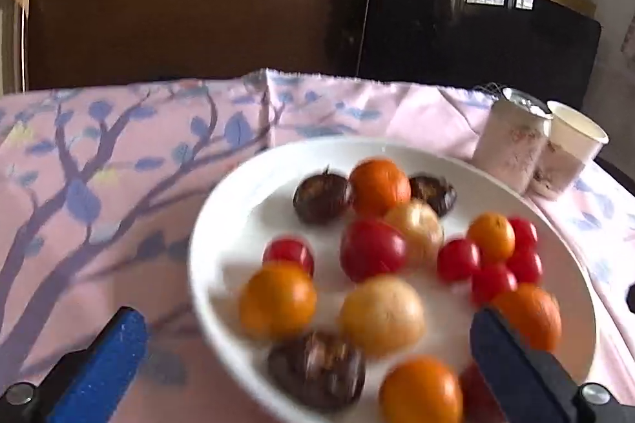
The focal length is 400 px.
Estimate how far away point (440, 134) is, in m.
0.431
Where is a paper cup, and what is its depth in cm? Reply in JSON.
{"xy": [577, 137], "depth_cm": 30.9}
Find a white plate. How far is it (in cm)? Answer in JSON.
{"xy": [247, 210], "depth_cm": 25.2}
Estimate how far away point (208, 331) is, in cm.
16.2
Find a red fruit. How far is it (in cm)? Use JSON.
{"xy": [372, 245], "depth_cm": 21.5}
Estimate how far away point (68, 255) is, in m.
0.218
